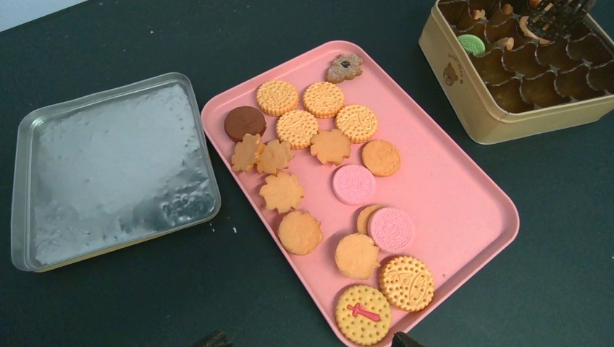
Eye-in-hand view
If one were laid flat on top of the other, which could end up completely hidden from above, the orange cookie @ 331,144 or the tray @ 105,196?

the orange cookie

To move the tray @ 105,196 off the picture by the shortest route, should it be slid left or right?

left

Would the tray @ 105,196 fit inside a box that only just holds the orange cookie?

no

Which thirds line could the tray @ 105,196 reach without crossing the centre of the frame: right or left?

left

